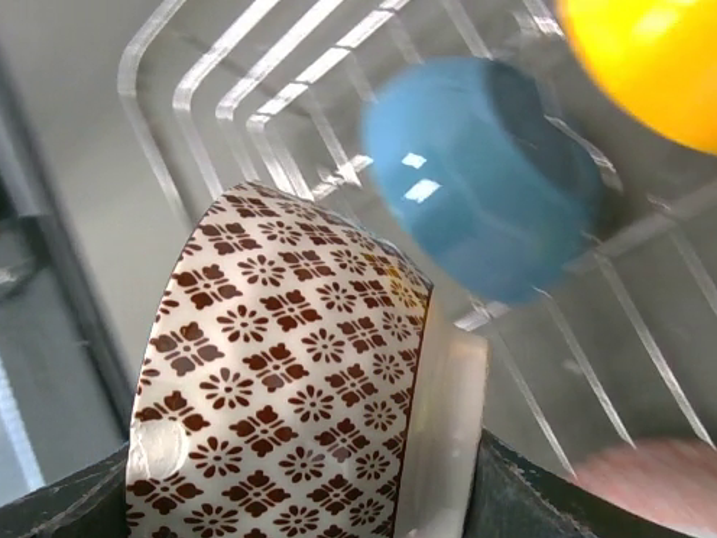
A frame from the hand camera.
Guess the length of the blue bowl at (499, 195).
Answer:
around 10.9cm
Not the length, the width: how wide is the blue bowl at (499, 195)?
Answer:
around 6.7cm
the depth at the pinkish patterned bowl at (310, 396)?
Answer:
around 9.9cm
